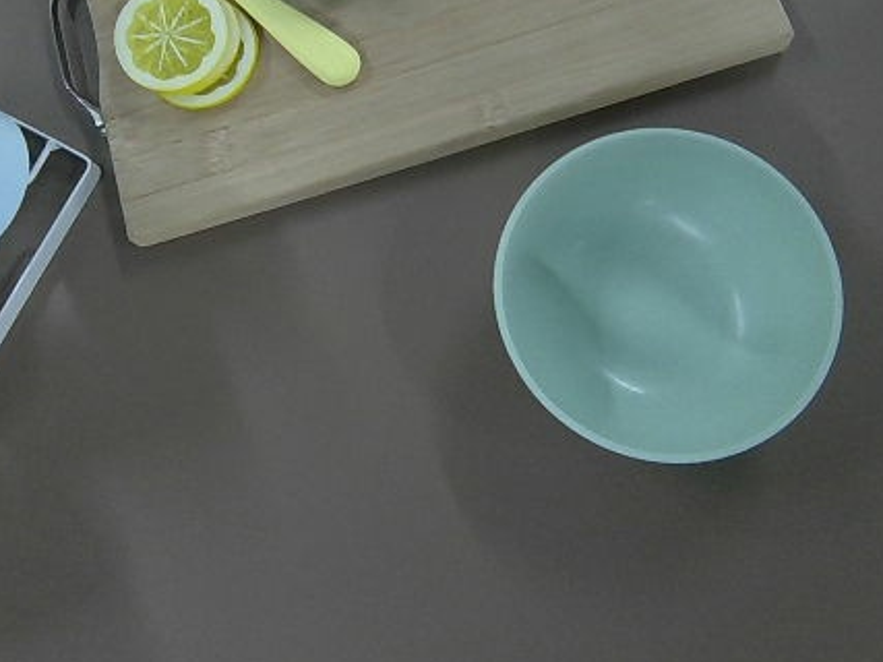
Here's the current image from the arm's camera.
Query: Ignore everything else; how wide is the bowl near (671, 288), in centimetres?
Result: 13 centimetres
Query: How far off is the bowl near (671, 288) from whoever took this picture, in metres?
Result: 0.44 metres
